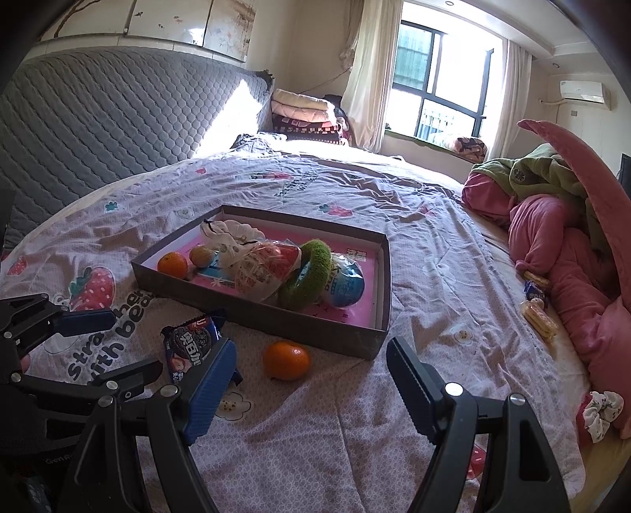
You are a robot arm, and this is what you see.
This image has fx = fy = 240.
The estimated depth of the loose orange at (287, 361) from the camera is 178 mm.
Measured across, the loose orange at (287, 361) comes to 39 mm.
